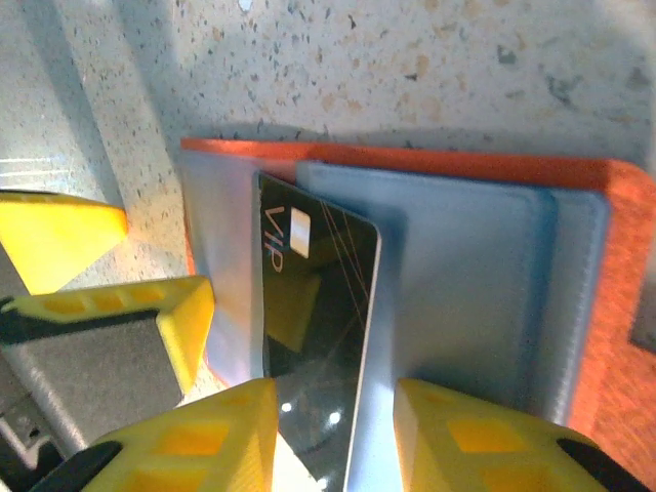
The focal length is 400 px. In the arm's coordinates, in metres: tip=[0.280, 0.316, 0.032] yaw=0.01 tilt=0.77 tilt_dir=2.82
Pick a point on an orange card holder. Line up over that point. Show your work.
Orange card holder: at (615, 338)
Where the gripper would land: (364, 379)
Error right in the picture ≈ 0.049 m
Error up in the picture ≈ 0.024 m
Picture right, in the arm's axes = (cos(yaw), sin(yaw)) = (cos(0.01), sin(0.01)) = (1.000, 0.010)
Picture up, in the arm's axes = (-sin(yaw), cos(yaw)) = (-0.010, 1.000)
Move = error right × picture right + error up × picture up = 0.049 × (1.000, 0.010) + 0.024 × (-0.010, 1.000) = (0.049, 0.024) m
Target = tip + move = (0.280, 0.316) + (0.049, 0.024) = (0.329, 0.340) m
Length of the move = √(0.049² + 0.024²) = 0.055 m
Already lined up (within 0.02 m)? 0.055 ≥ 0.02, so no
